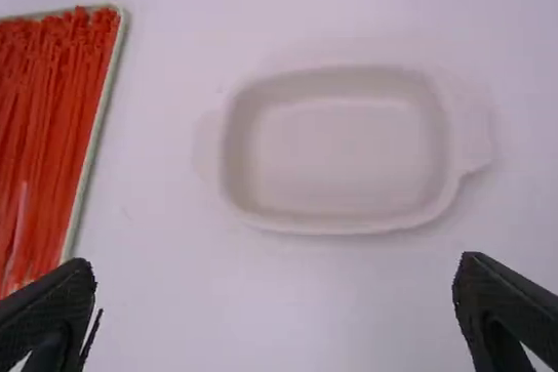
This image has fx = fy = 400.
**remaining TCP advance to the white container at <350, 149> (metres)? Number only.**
0.244

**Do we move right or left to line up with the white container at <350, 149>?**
right

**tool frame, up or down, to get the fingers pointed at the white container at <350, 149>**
down

